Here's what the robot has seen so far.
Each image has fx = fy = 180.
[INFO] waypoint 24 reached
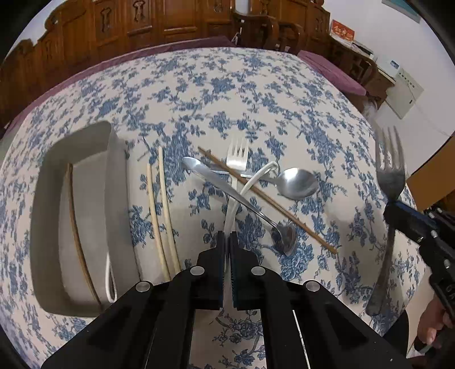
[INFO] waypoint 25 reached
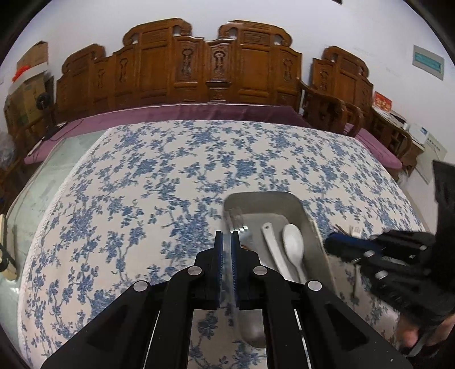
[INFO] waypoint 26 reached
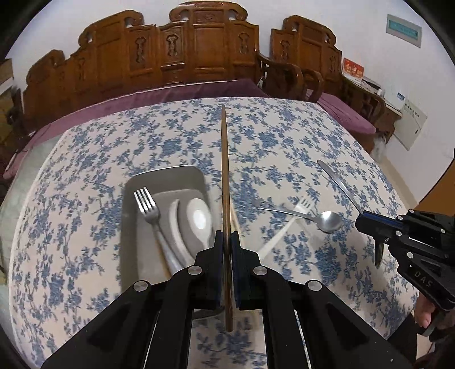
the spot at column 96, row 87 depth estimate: 31.9 inches
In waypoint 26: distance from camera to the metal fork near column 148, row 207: 10.1 inches
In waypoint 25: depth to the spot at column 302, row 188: 14.0 inches
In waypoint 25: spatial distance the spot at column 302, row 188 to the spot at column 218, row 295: 13.2 inches
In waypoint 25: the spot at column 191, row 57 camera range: 35.5 inches
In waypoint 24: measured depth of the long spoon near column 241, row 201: 7.2 inches
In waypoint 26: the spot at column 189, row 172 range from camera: 10.5 inches
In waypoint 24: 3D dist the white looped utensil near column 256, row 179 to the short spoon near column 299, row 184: 2.0 inches
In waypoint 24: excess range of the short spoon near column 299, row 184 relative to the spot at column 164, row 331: 5.7 inches
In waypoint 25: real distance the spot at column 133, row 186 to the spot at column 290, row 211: 12.1 inches
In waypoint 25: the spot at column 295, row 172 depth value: 15.5 inches
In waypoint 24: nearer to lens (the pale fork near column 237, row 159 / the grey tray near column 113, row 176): the grey tray
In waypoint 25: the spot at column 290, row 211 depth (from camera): 11.0 inches
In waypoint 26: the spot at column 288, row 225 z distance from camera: 10.5 inches
